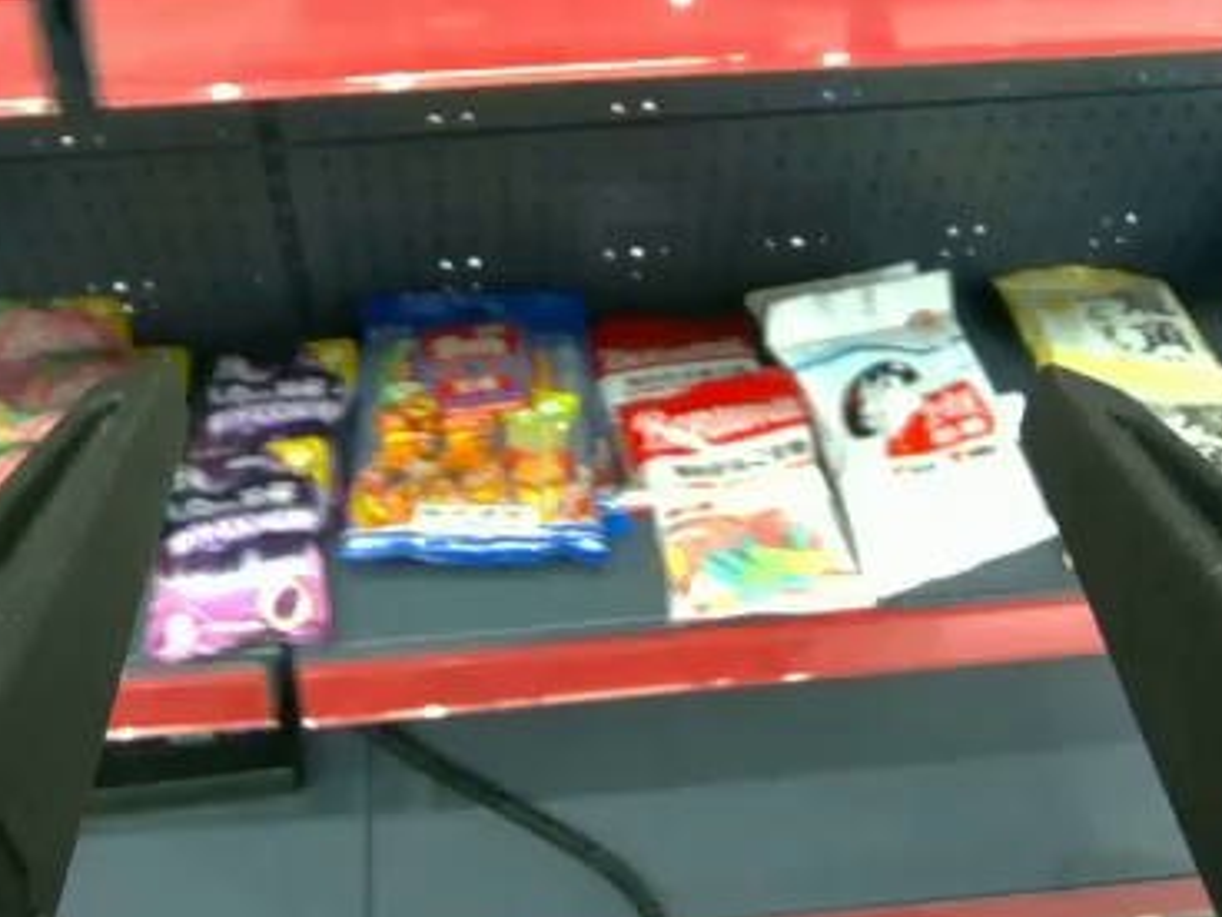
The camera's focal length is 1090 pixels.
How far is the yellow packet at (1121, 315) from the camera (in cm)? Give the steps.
Real size ~ 12.9 cm
Edges: (1014, 315), (1187, 315)
Size in the image = 1187 - 1014 = 173 px
Depth = focal length * real size / size in the image = 1090 * 12.9 / 173 = 81.3 cm
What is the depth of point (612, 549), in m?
0.69
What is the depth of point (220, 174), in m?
0.74
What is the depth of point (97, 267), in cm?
78.0
